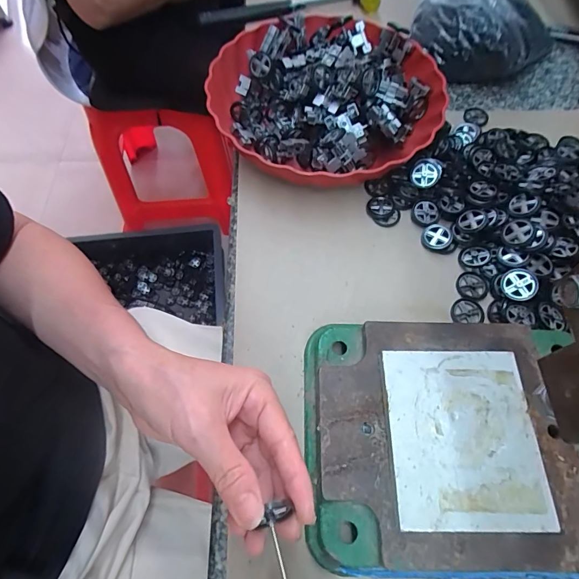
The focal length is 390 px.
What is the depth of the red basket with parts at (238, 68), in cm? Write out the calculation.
Opposite edges: (205, 100), (449, 100)
Physical span ≈ 26.5 cm
Span in pixels = 449 - 205 = 244 px
Distance = focal length · physical span / span in pixels = 390 · 26.5 / 244 = 42.4 cm
